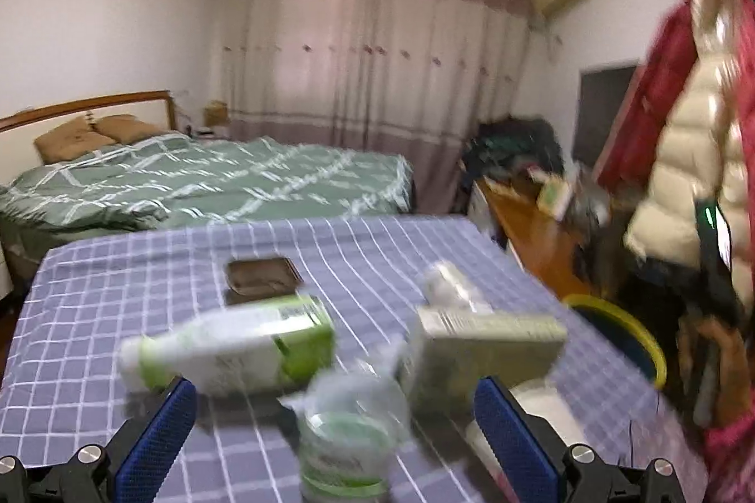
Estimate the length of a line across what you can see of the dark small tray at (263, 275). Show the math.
Actual size ≈ 7.3 cm
Opposite edges: (227, 283), (299, 275)
Size in the image = √((299 − 227)² + (283 − 275)²) = 72 px
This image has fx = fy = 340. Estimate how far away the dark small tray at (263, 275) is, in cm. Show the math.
Distance from the camera = focal length × actual size / size in the image = 340 × 7.3 / 72 = 34.5 cm
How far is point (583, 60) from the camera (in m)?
1.558
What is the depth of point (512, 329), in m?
0.205
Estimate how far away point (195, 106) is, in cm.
292.2
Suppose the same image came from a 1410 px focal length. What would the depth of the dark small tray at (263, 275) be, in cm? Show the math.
Distance from the camera = focal length × actual size / size in the image = 1410 × 7.3 / 72 = 143.0 cm
